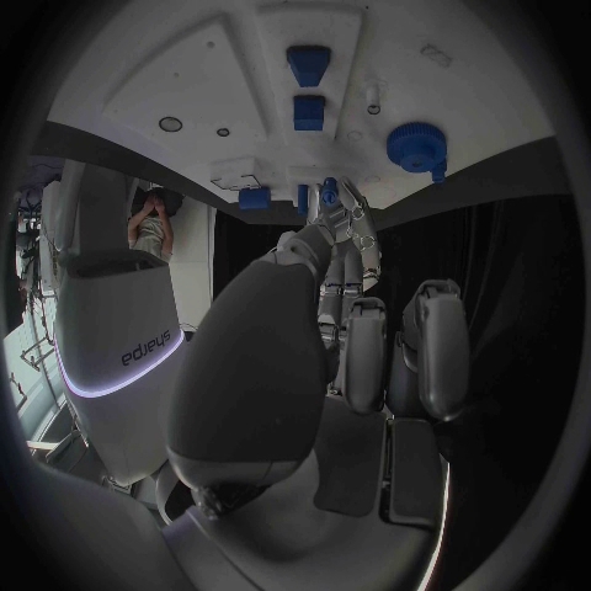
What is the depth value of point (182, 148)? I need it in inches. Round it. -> 5 in
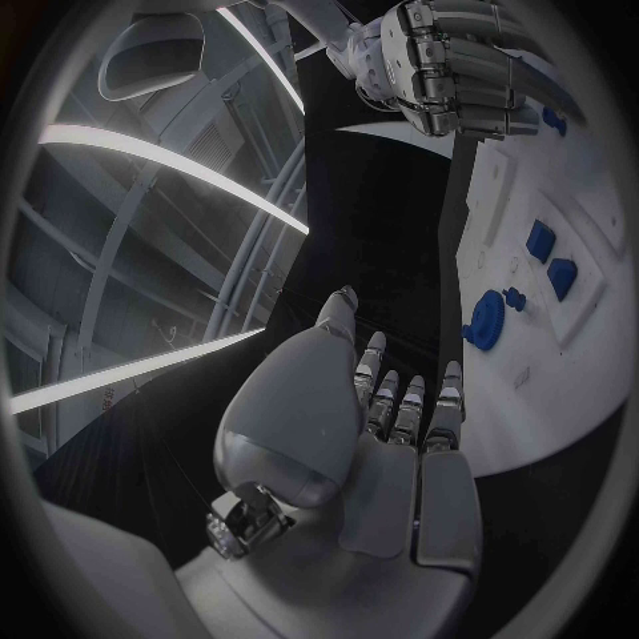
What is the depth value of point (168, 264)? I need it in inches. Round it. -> 67 in
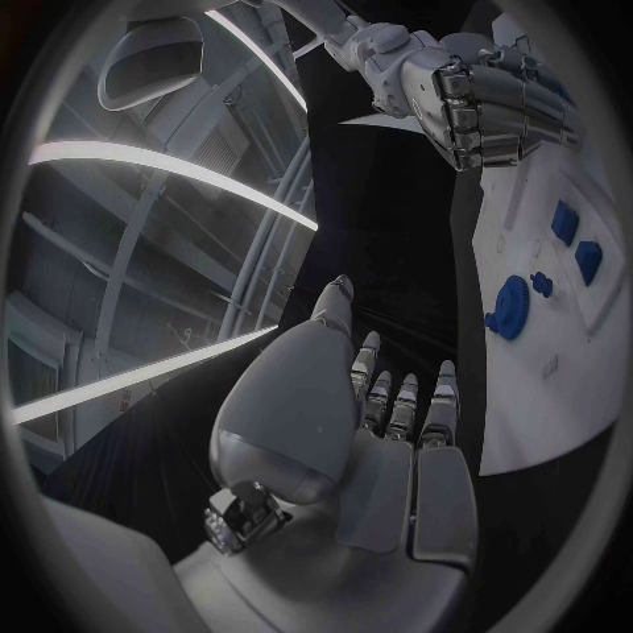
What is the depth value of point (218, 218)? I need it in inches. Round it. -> 82 in
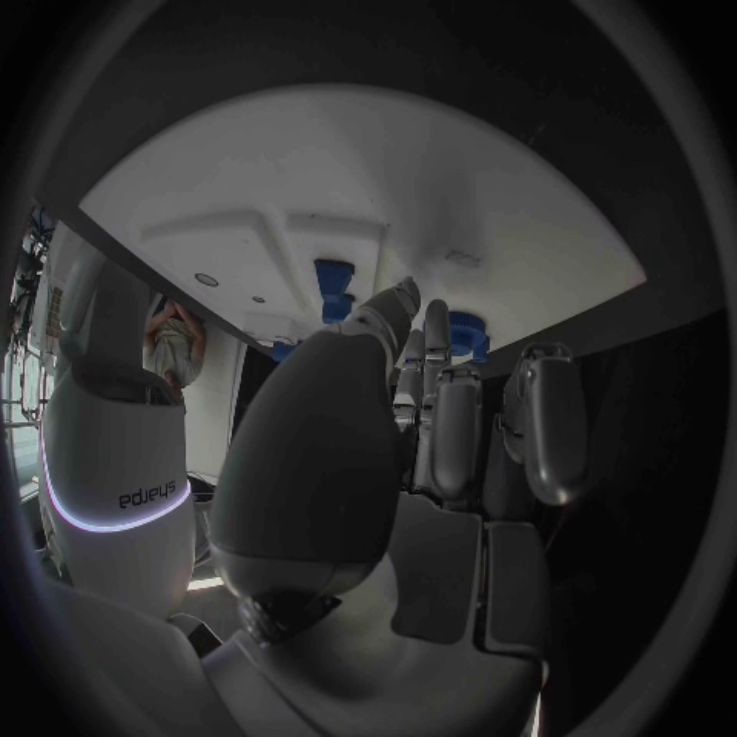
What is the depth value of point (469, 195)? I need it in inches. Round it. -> 3 in
